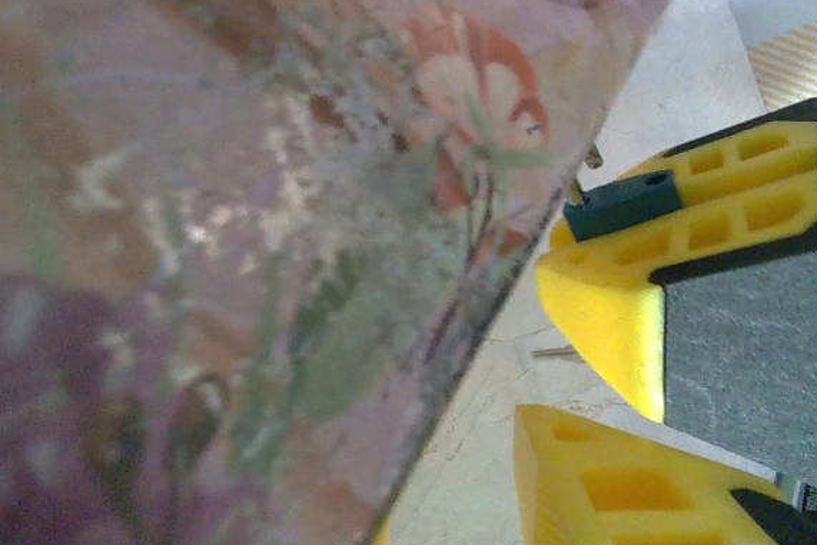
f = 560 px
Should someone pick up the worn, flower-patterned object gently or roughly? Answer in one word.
Gently
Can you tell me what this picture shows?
A blurry, worn panel with a floral pattern fills the left side, while yellow gripper parts with black and grey sections reach in from the right over a pale surface.
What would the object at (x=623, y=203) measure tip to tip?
Lengthwise, the object at (x=623, y=203) comes in at around 23 mm.
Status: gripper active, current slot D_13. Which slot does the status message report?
Slot D_13
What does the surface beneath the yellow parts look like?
It is a pale, whitish surface with faint marble-like veins.
